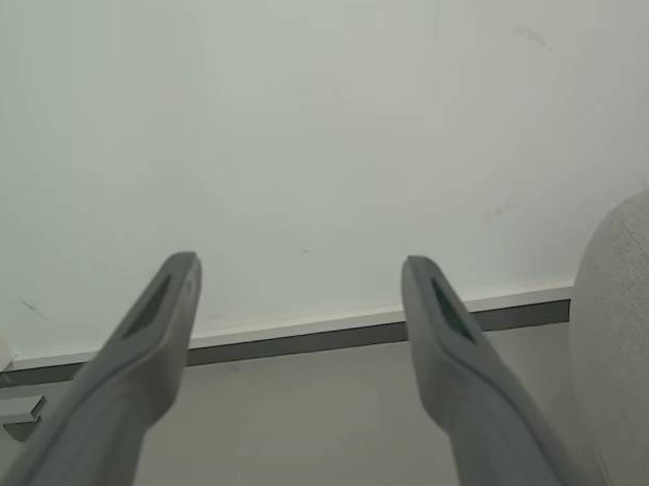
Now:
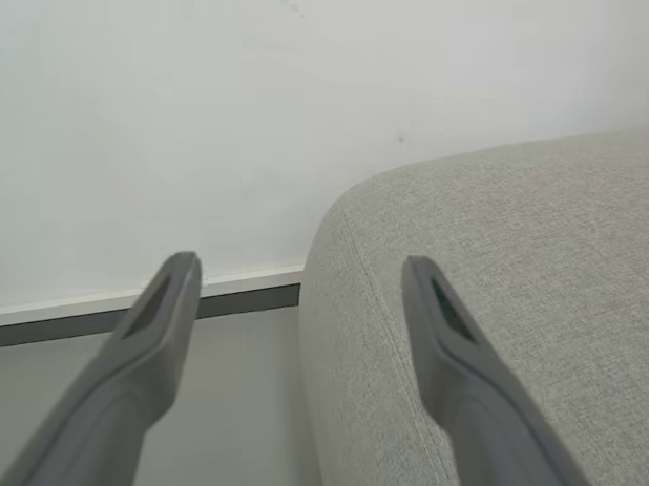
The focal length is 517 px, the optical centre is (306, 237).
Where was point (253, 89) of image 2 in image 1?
[497, 117]
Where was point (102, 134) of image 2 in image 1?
[360, 171]
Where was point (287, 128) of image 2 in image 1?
[530, 149]
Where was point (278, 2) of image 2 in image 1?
[522, 34]
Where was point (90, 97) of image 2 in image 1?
[351, 140]
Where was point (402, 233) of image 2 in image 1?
out of view
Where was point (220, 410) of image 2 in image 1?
hidden
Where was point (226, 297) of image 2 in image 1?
[467, 315]
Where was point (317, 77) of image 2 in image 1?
[561, 97]
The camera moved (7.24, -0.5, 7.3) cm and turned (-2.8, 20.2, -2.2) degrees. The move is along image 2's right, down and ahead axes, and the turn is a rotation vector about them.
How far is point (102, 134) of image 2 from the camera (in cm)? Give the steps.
Match in image 1: (360, 171)
Lens distortion: small
Corrected for the turn = (360, 171) rotated by (2.8, -20.2, 2.2) degrees = (178, 141)
Shift in x = 178 - 102 = 76 px
Pixels from centre = 178 - 306 = -128 px
Depth = (focal length · move right - pixels from centre · move ahead) / shift = (517 · 7.24 - (-128) · 7.3) / 76 = (3743.08 - (-934.4)) / 76 = 4677.48 / 76 = 61.5 cm
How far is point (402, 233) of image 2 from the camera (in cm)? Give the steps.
Match in image 1: out of view, so can't triangulate
Depth by eye ≈ 34.4 cm
